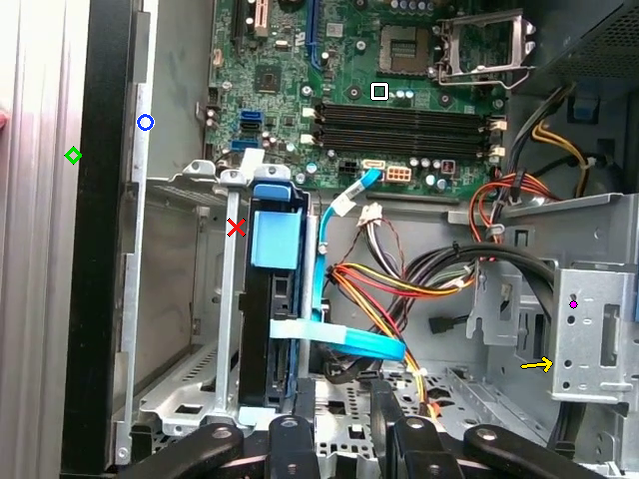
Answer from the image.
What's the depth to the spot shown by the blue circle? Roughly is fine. around 0.18 m
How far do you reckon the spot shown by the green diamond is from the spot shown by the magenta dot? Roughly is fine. around 0.39 m
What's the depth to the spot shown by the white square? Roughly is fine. around 0.32 m
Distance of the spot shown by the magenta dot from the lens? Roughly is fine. around 0.18 m
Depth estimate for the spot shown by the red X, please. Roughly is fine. around 0.19 m
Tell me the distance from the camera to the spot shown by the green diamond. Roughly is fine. around 0.35 m
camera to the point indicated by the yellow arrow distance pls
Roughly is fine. around 0.18 m
